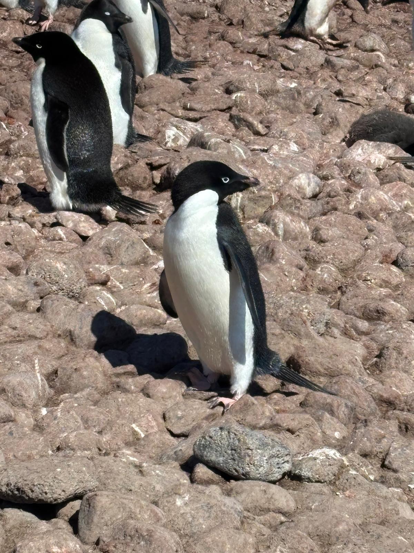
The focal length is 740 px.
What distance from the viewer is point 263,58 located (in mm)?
9867

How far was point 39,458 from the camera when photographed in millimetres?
2699

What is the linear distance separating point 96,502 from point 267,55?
8.48m

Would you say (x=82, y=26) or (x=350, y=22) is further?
(x=350, y=22)

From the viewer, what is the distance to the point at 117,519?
234cm

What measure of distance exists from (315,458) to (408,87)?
24.0 ft

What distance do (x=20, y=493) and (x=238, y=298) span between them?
5.71 feet

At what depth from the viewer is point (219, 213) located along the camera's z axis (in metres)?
3.87

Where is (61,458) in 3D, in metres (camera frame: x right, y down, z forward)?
(-0.51, 0.63, 2.58)

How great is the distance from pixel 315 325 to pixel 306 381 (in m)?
0.61

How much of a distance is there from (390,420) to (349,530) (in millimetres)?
1225

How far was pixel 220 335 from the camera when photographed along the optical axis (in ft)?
12.8

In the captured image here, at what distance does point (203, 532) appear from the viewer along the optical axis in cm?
245

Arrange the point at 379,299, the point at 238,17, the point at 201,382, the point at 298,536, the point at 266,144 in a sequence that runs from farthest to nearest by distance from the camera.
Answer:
1. the point at 238,17
2. the point at 266,144
3. the point at 379,299
4. the point at 201,382
5. the point at 298,536

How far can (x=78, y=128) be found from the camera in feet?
19.2

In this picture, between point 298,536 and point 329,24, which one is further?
point 329,24

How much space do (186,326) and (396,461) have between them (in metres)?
1.38

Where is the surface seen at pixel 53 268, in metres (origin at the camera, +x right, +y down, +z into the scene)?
(-0.93, -0.05, 4.49)

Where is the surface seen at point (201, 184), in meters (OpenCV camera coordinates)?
(-0.03, -0.47, 3.80)

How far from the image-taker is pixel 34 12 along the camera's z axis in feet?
30.6

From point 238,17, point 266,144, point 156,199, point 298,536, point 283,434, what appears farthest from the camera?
point 238,17

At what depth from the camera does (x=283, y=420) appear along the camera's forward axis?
3.35 metres

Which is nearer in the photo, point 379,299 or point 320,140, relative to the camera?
point 379,299
